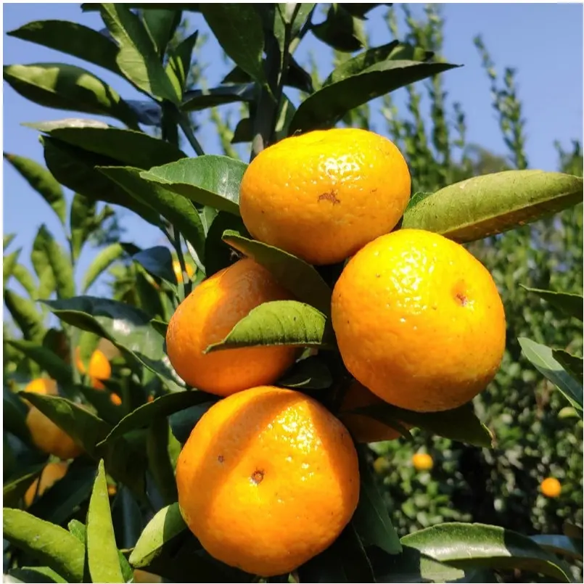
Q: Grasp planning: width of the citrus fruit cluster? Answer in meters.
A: 0.098 metres.
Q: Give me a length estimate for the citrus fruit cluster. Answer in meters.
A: 0.148 metres.
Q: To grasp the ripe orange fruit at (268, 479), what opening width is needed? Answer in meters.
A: 0.062 metres.
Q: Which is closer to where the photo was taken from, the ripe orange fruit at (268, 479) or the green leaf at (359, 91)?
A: The ripe orange fruit.
